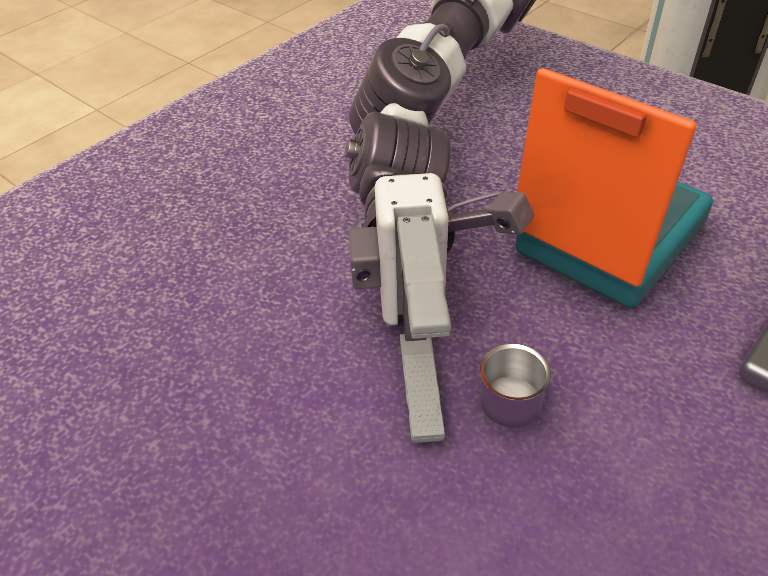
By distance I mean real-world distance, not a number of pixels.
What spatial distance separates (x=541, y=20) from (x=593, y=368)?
222.5 centimetres

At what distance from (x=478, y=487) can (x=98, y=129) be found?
1984 mm

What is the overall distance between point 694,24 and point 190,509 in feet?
3.24

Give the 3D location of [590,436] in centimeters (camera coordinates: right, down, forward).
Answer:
(14.3, 10.3, 48.6)

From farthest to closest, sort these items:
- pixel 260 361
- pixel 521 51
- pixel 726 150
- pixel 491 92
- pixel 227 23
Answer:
1. pixel 227 23
2. pixel 521 51
3. pixel 491 92
4. pixel 726 150
5. pixel 260 361

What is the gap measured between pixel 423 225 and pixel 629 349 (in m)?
0.20

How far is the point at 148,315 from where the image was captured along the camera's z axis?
581 millimetres

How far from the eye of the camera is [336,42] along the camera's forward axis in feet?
2.92

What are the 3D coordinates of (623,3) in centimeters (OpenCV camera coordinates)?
(86.3, -102.5, 253.6)

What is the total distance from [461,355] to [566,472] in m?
0.12

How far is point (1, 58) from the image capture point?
2.44 meters

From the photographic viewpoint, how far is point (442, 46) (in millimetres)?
637

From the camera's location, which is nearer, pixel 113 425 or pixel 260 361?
pixel 113 425

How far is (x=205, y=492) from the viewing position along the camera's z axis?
1.538 ft

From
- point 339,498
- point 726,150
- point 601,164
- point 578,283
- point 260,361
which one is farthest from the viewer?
point 726,150

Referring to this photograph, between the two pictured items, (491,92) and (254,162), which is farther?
(491,92)

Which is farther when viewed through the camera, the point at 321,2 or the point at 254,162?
the point at 321,2

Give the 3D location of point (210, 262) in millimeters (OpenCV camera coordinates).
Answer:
(-153, -23, 621)

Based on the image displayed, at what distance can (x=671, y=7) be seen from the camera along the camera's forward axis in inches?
41.29

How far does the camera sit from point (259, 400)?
1.700 feet

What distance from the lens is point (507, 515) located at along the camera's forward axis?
1.473ft

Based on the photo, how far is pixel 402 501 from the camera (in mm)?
459

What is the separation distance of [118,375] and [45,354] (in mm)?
68
